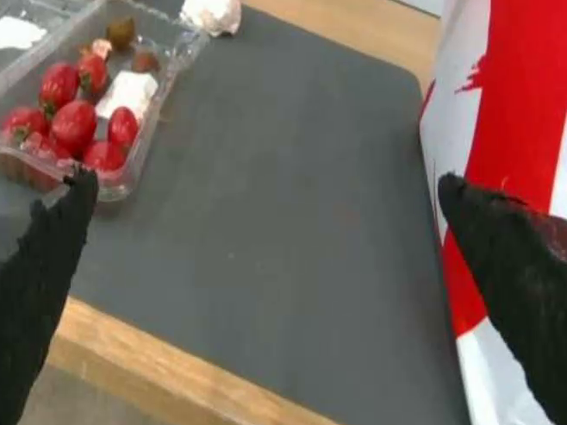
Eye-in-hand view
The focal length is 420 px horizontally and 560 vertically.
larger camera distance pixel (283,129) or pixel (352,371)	Pixel (283,129)
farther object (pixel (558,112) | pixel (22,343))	Pixel (558,112)
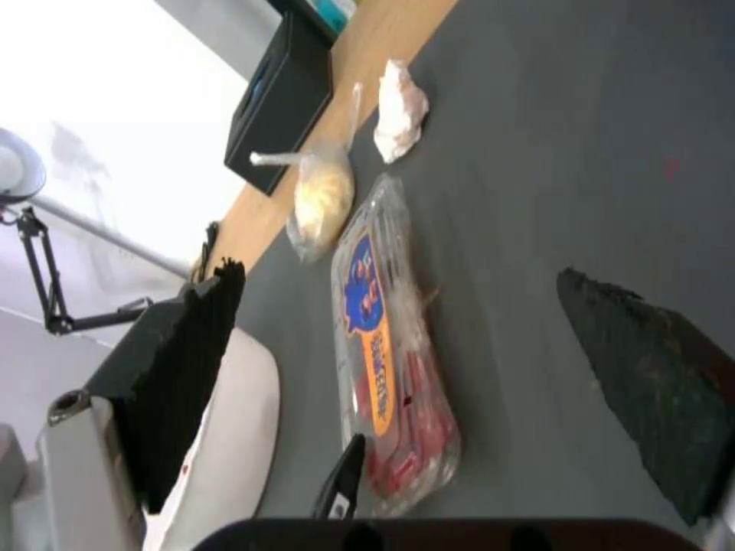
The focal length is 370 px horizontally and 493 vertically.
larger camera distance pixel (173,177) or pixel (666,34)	Pixel (173,177)
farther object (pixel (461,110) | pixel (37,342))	Pixel (37,342)
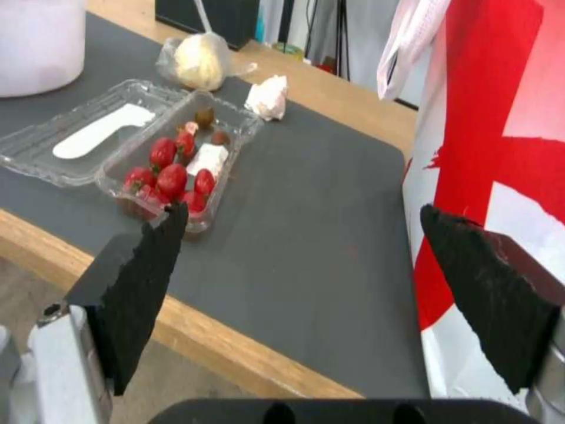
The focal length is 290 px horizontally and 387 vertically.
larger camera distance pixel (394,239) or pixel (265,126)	Pixel (265,126)
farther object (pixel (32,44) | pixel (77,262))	Pixel (32,44)
